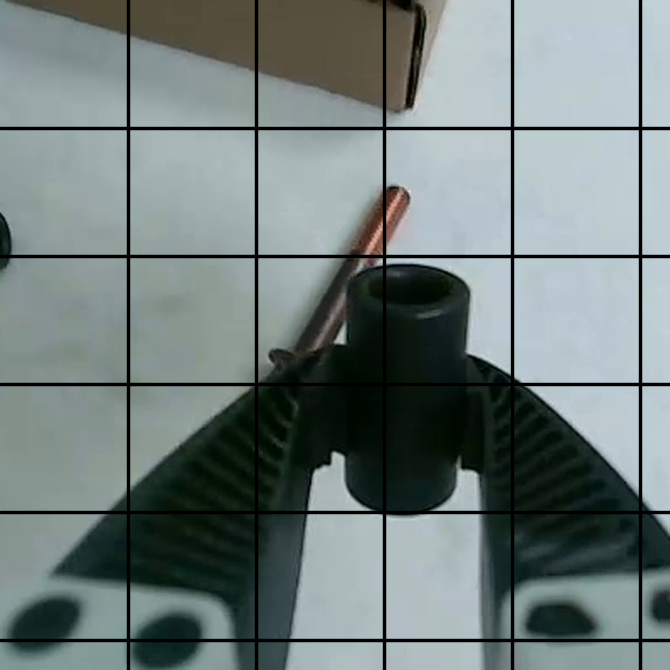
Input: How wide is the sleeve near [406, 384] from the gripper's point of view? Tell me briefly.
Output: I'd put it at 20 mm.
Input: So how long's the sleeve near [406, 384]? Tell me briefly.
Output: Estimated 43 mm.
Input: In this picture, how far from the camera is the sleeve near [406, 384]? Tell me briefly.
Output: Somewhere near 122 mm.
